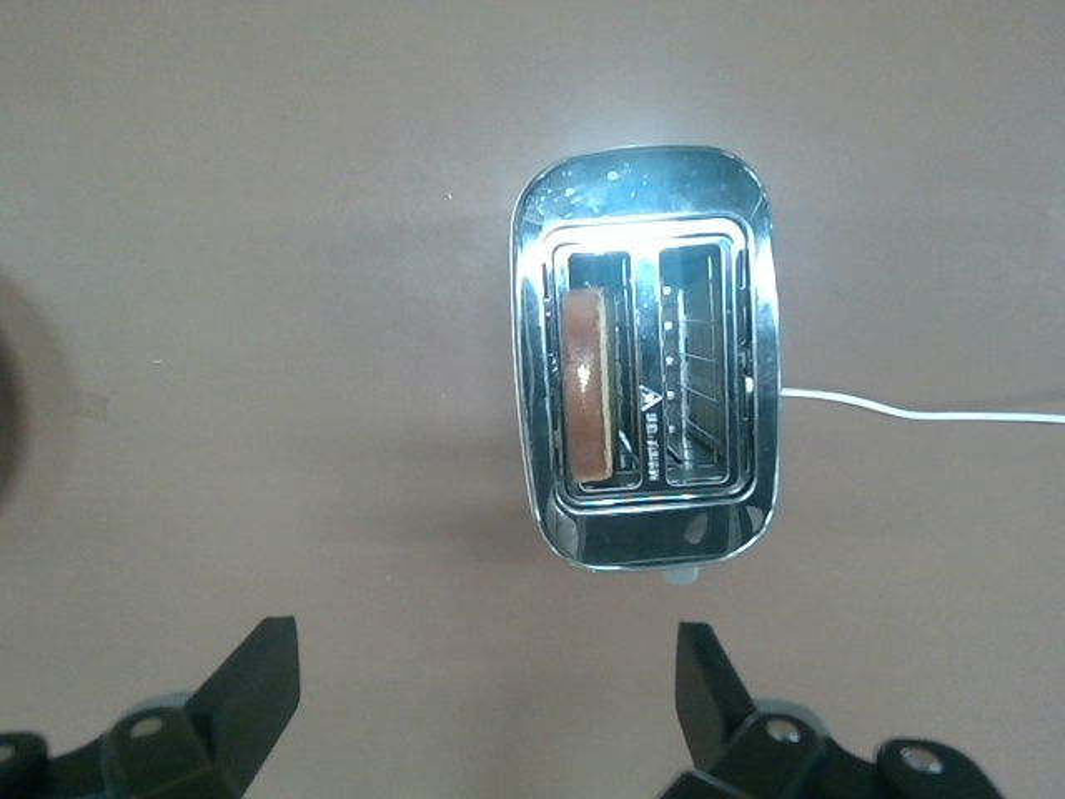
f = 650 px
the bread major axis length (meters):
0.103
width of the bread (meters):
0.023
true distance the toaster @ (646, 530) to the bread @ (586, 387) (meters):
0.112
farther object (the bread | the toaster):
toaster
